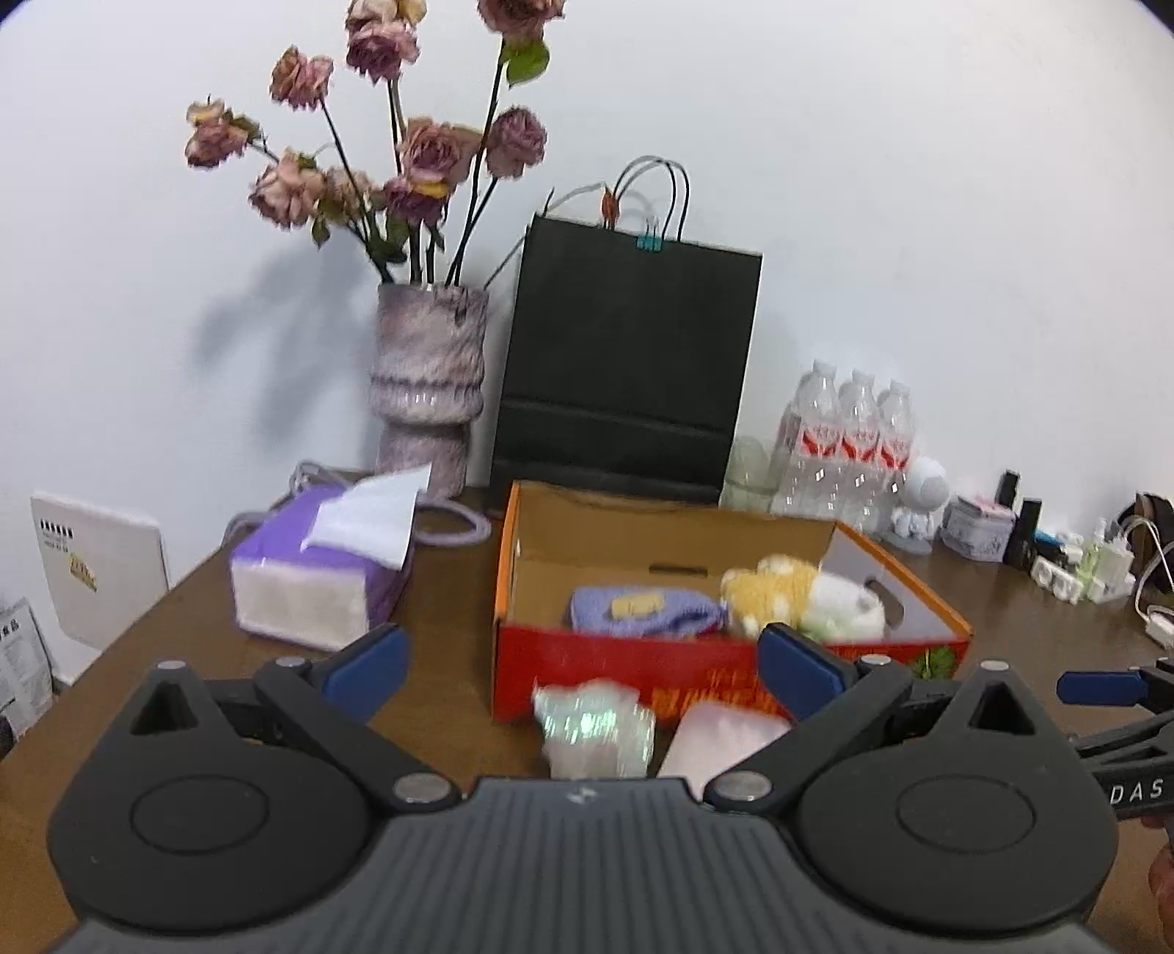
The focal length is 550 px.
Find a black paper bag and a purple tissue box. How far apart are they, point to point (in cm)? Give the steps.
Black paper bag: pixel (624, 375), depth ≈ 56.1 cm
Purple tissue box: pixel (323, 566), depth ≈ 30.1 cm
Difference across the image ≈ 25.9 cm
Depth difference = 56.1 − 30.1 = 26.0 cm
Distance = √(difference across the image² + depth difference²) = √(25.9² + 26.0²) = 36.7 cm
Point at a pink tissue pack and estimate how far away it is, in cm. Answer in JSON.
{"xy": [723, 742], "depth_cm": 24.2}
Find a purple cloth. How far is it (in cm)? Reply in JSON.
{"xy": [639, 613], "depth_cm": 34.1}
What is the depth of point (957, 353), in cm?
66.5
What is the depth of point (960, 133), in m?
0.552
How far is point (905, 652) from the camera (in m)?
0.297
